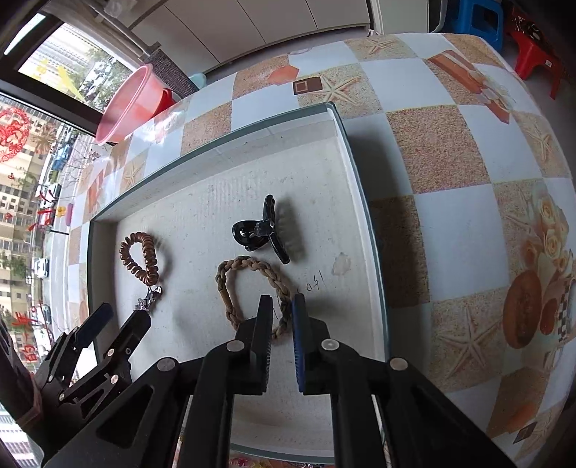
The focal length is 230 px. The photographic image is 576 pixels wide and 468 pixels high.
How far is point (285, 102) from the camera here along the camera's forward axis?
16.7 cm

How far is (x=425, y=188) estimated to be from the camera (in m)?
0.12

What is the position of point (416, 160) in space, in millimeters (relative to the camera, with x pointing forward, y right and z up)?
(124, 83, 49)

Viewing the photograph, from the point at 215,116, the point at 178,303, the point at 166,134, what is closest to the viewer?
the point at 178,303

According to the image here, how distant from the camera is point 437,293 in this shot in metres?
0.11

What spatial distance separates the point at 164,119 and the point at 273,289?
25.6 cm

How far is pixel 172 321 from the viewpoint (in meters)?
0.16

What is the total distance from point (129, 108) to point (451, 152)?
2.768 feet

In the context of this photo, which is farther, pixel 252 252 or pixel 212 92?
pixel 212 92

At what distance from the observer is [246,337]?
0.08 metres

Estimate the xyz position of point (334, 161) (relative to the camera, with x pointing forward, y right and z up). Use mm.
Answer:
(142, 31, 48)

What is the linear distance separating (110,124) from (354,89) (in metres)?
1.09

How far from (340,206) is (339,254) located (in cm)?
3.0

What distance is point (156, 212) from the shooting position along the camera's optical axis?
0.630 ft

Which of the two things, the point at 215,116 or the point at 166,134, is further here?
the point at 166,134

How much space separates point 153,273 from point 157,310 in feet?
0.12

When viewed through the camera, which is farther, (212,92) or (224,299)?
(212,92)

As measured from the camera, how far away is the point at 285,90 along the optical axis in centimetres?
17.1

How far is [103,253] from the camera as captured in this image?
0.21 meters

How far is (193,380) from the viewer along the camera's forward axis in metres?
0.06

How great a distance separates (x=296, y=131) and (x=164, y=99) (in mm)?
865

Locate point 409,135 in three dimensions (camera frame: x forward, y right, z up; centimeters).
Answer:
(12.7, 8.3, 6.8)

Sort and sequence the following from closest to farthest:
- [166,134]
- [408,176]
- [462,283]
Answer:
[462,283] → [408,176] → [166,134]
